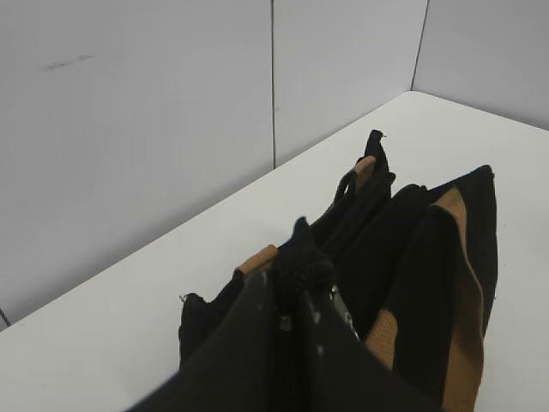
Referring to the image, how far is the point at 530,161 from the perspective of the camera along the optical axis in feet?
2.12

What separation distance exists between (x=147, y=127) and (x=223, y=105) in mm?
112

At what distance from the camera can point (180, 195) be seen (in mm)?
551

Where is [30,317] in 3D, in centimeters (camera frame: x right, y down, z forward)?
(-24.7, 12.7, 43.1)

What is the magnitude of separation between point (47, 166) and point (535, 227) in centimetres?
55.7

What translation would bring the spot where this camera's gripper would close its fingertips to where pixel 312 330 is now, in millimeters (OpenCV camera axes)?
(5, -7, -33)

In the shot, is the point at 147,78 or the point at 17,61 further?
the point at 147,78

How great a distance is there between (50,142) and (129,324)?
190 millimetres

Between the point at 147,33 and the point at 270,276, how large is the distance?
1.259 feet

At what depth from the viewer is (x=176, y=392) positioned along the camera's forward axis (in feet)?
0.21

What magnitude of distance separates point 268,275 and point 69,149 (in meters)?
0.37

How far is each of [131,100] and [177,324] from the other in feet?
0.77

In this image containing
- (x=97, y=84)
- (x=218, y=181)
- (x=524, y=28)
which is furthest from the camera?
(x=524, y=28)

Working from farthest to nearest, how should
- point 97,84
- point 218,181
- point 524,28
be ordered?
point 524,28, point 218,181, point 97,84

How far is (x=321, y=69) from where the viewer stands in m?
0.66

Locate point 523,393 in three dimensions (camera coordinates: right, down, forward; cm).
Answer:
(21.2, 17.2, 36.2)

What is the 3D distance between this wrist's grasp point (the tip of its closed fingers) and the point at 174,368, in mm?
308

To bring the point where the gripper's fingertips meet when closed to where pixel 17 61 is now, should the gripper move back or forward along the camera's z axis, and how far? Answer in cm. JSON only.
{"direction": "forward", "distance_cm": 23.2}

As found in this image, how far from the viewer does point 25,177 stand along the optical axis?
0.40 meters

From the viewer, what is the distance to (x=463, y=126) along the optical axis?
0.74 metres

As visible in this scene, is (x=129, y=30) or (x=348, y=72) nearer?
(x=129, y=30)

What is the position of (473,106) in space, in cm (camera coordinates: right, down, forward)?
(39.5, -16.9, 84.6)

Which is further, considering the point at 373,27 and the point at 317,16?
the point at 373,27

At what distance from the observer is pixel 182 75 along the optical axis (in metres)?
0.48

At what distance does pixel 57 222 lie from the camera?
0.44 metres

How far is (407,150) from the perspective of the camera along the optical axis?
26.97 inches

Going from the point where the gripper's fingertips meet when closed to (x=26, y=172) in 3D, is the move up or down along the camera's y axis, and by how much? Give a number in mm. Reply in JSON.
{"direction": "up", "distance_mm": 54}
